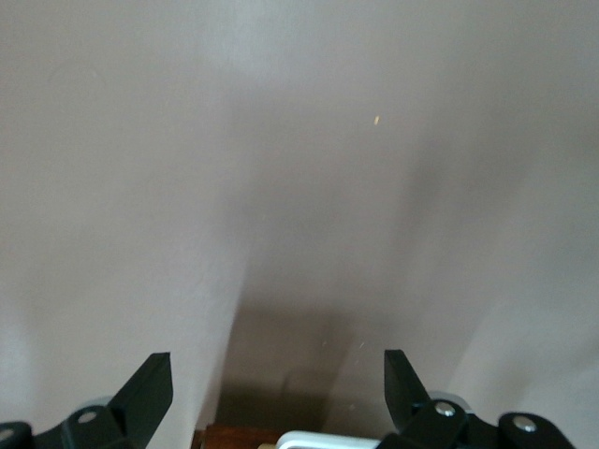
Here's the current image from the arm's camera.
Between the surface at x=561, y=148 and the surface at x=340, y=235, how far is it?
approximately 284 millimetres

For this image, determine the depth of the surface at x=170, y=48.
approximately 360 millimetres

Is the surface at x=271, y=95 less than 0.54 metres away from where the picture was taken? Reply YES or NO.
YES

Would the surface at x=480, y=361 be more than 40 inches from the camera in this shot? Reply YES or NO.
NO

